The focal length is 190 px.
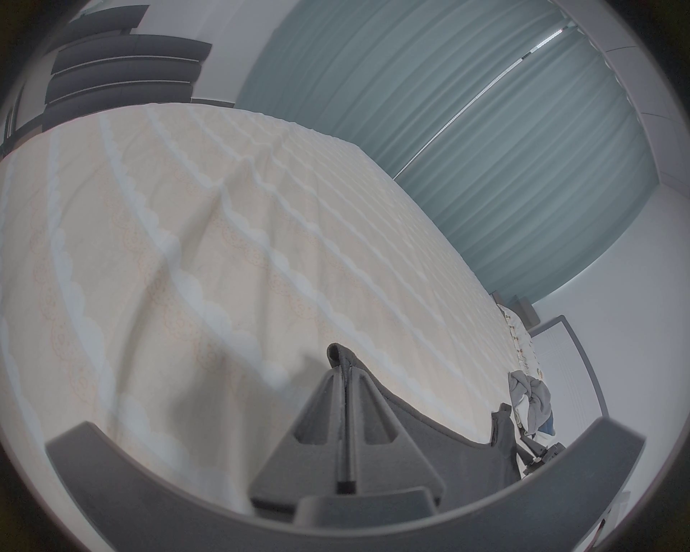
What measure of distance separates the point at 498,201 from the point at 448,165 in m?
0.457

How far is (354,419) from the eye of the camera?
5.6cm

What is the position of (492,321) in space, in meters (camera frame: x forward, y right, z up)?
(0.694, 0.672, -0.203)

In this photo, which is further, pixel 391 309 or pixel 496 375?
pixel 496 375

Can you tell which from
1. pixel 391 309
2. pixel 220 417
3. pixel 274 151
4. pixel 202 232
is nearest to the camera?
pixel 220 417

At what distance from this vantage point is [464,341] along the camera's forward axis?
343 millimetres

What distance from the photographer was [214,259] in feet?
0.410

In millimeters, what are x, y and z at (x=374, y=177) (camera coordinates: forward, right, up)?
(658, 116, 378)

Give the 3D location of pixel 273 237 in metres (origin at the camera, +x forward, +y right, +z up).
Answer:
(0.176, -0.070, 0.039)

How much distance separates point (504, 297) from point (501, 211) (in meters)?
0.848

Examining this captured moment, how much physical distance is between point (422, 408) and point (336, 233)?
24.3cm

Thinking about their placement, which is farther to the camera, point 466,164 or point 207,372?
point 466,164

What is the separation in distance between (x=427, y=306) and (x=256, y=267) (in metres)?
0.278

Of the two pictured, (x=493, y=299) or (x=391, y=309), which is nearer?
(x=391, y=309)

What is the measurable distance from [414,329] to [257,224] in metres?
0.233

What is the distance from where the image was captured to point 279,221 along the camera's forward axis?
0.194 metres

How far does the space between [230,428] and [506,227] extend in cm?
174.4

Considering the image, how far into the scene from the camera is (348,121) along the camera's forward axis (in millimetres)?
1168

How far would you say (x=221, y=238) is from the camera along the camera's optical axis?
137mm

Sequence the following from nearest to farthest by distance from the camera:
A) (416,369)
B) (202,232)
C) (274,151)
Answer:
(202,232)
(416,369)
(274,151)

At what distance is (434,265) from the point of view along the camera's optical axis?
48.6 cm

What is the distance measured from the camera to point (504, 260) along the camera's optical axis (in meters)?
1.255

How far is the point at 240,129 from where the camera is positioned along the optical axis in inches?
10.18
